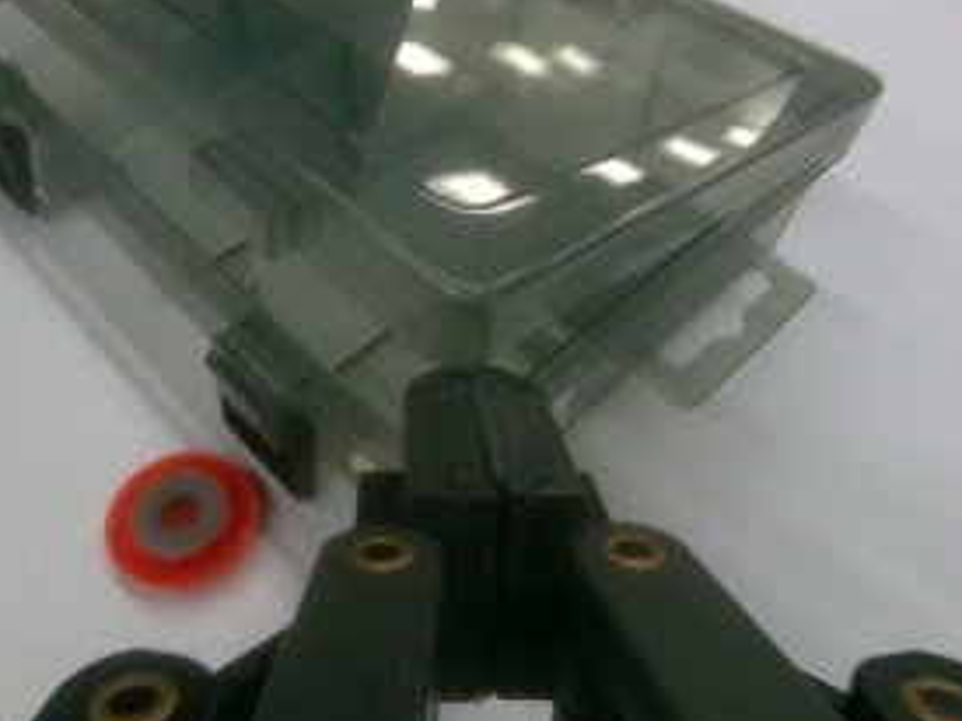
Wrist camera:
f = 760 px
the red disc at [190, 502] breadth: 3.0 centimeters
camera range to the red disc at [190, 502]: 15.3 centimeters
